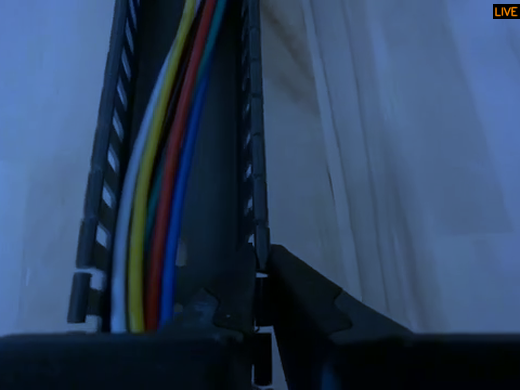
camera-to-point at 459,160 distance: 7.7 inches.
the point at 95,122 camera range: 6.3 inches.
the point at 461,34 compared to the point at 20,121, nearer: The point at 20,121.
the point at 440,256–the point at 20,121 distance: 8.2 inches.
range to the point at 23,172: 5.8 inches.
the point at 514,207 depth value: 7.6 inches.
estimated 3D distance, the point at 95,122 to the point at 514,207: 8.5 inches.
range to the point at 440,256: 7.0 inches.
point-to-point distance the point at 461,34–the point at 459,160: 3.3 inches.
